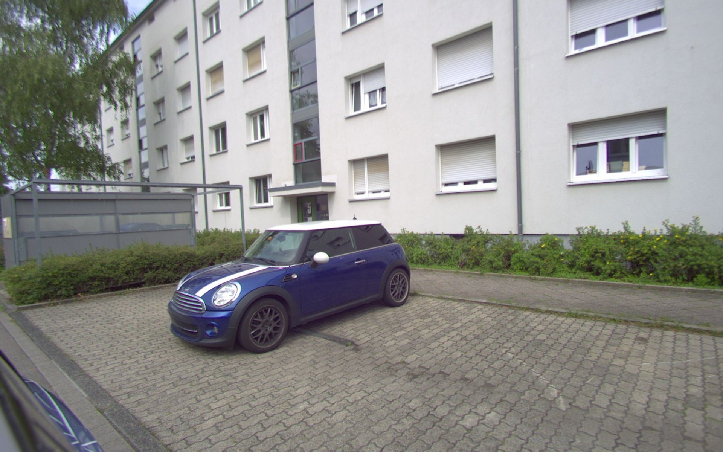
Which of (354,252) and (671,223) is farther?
(671,223)

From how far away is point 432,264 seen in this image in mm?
9046

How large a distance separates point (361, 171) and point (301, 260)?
8.46 metres

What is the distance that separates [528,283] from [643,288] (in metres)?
1.70

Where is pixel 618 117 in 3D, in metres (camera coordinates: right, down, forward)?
(5.63, -2.23, 8.04)

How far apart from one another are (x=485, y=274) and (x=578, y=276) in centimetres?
169

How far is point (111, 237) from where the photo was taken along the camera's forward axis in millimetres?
10661

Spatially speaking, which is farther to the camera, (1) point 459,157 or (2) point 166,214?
(2) point 166,214

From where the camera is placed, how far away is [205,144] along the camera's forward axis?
63.4ft

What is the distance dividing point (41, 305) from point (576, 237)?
10.9 meters

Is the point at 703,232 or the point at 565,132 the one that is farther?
the point at 565,132

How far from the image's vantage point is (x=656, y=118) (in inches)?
299

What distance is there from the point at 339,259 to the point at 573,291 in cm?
392

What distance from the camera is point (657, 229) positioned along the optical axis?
23.7 ft

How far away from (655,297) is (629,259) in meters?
1.73

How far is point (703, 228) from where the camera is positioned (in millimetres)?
6837

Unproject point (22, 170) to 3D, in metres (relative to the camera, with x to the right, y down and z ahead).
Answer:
(-14.61, -2.33, 16.48)

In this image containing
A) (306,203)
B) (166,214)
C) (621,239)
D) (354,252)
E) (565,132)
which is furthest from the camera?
(306,203)

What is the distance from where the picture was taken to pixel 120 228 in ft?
35.5

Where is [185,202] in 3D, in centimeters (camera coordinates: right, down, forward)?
(-552, -70, 1219)

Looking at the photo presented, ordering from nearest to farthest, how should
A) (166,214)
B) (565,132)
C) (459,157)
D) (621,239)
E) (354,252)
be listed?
(354,252) → (621,239) → (565,132) → (459,157) → (166,214)

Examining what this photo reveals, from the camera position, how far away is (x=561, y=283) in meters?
6.74

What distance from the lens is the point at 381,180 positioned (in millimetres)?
12283
